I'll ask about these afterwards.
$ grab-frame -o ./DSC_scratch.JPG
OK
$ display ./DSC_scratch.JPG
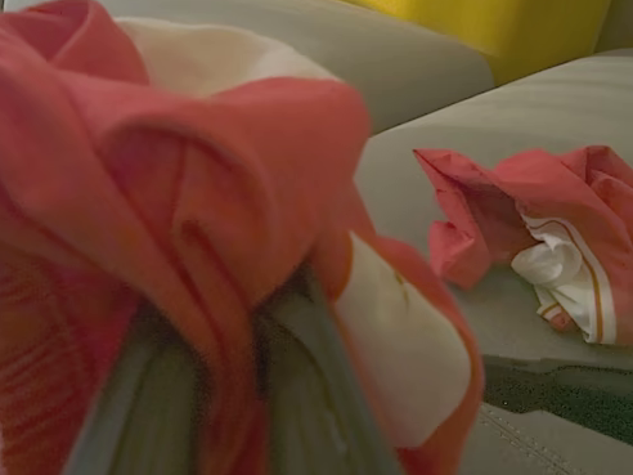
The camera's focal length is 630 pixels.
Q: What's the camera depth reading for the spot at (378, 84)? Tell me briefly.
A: Somewhere near 38.2 inches.
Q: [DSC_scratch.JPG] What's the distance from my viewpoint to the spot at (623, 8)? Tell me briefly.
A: The depth is 50.7 inches.
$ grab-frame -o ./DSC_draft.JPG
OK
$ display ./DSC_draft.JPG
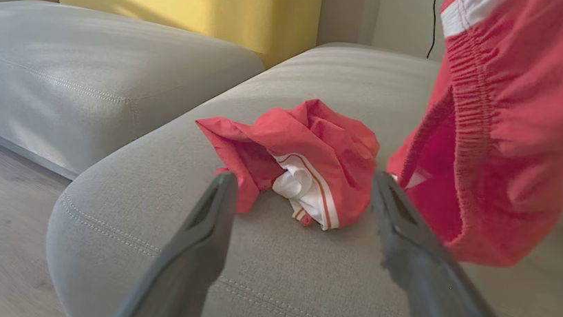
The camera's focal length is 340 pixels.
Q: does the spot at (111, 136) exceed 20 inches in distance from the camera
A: Yes
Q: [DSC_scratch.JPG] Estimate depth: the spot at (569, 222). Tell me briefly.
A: 19.1 inches, roughly.
